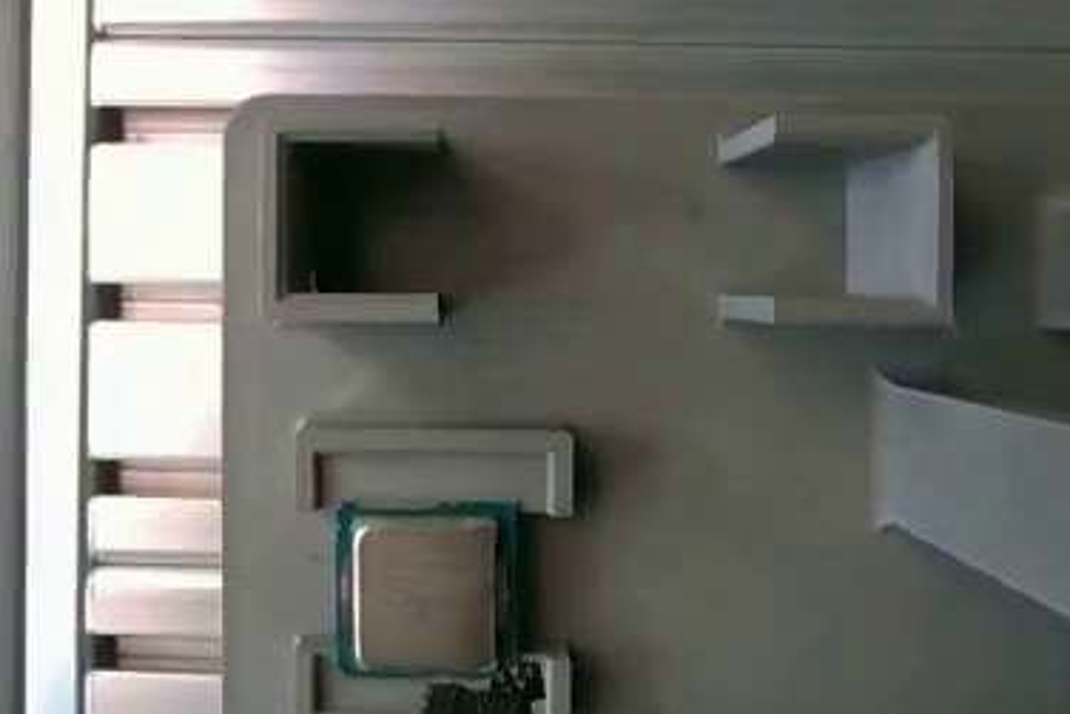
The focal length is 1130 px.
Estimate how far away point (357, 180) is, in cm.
24.6
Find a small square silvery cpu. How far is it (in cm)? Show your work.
Position in the image: (425, 576)
Edge pixels: (337, 590), (513, 590)
Size in the image = 513 − 337 = 176 px
Real size ≈ 3.7 cm
Depth = focal length × real size ÷ size in the image = 1130 × 3.7 ÷ 176 = 23.8 cm
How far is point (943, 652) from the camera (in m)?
0.244
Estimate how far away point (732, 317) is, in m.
0.237
